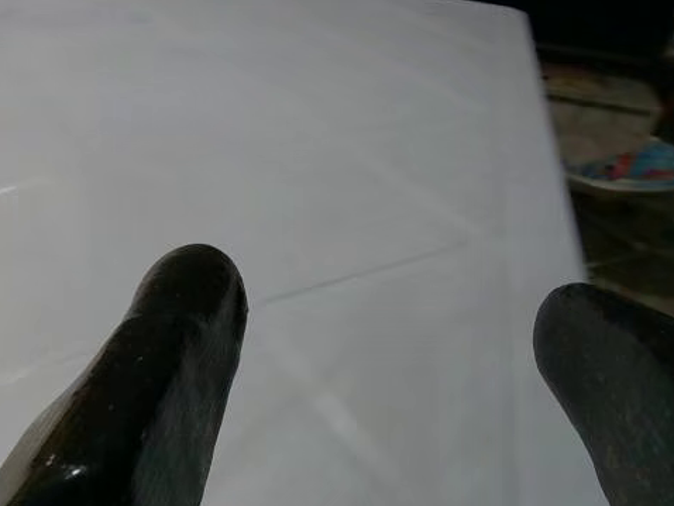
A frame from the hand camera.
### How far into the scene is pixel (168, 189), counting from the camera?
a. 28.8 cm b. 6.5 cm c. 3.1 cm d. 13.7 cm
a. 28.8 cm

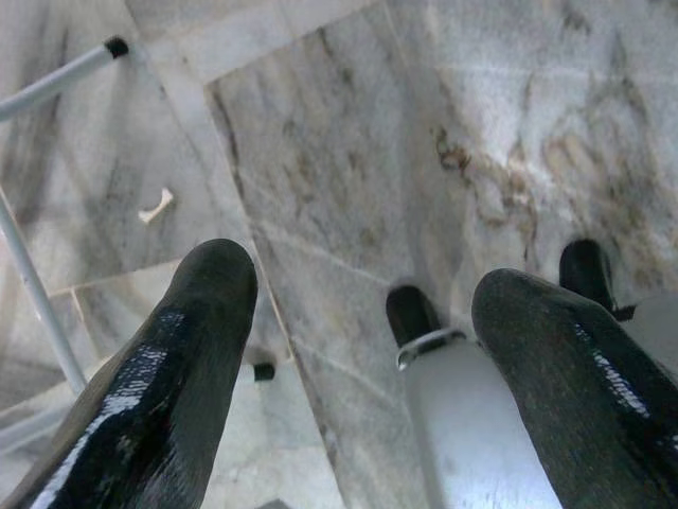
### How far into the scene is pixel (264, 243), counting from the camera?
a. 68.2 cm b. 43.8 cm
a. 68.2 cm

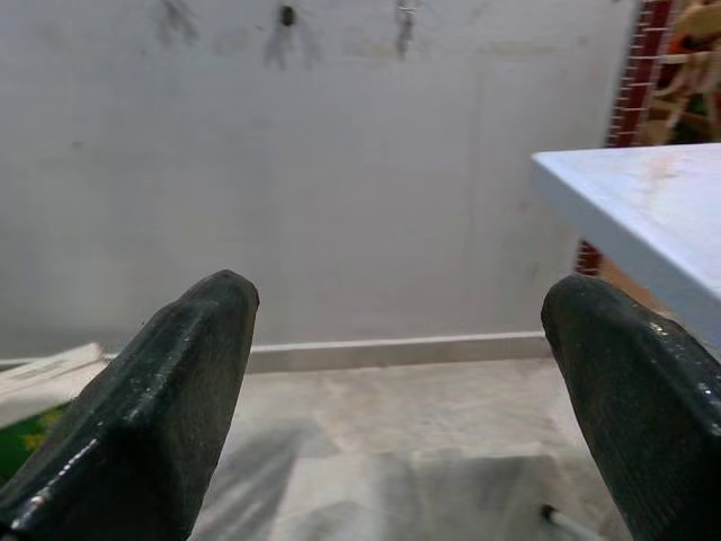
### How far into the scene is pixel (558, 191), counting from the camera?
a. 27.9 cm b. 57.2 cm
b. 57.2 cm

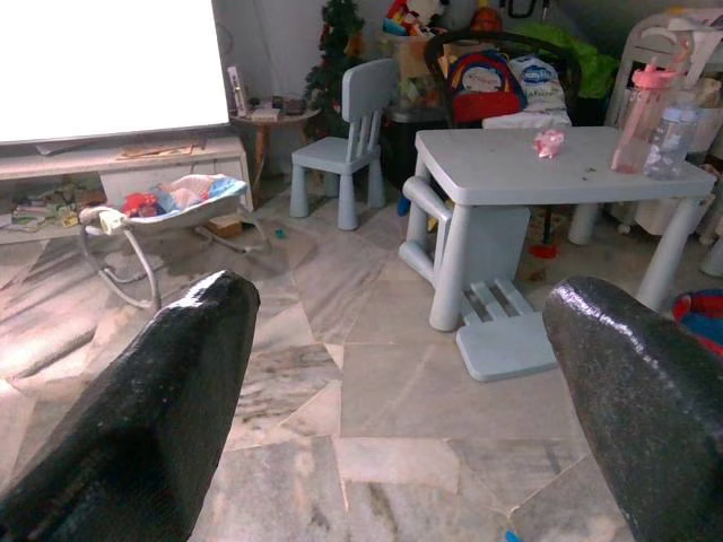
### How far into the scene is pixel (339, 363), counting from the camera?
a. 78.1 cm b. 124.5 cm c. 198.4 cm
b. 124.5 cm

